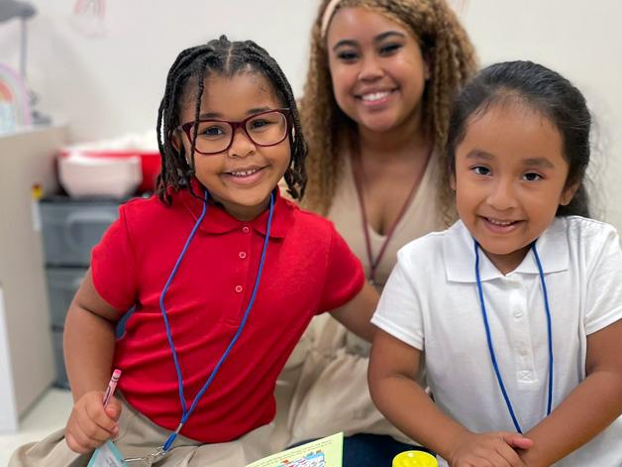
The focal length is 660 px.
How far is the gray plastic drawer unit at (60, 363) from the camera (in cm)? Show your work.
Edge pixels: (59, 329), (61, 388)
Real span ≈ 20.2 cm
Apparent span = √((61 − 59)² + (388 − 329)²) = 59 px
Distance from the camera = focal length × real span ÷ apparent span = 660 × 20.2 ÷ 59 = 226.0 cm
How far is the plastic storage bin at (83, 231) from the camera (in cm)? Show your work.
Edge pixels: (39, 214), (117, 214)
Real span ≈ 25.7 cm
Apparent span = 117 − 39 = 78 px
Distance from the camera = focal length × real span ÷ apparent span = 660 × 25.7 ÷ 78 = 217.5 cm
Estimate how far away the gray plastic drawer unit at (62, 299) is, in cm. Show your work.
Edge pixels: (61, 267), (61, 329)
Real span ≈ 20.7 cm
Apparent span = 329 − 267 = 62 px
Distance from the camera = focal length × real span ÷ apparent span = 660 × 20.7 ÷ 62 = 220.4 cm
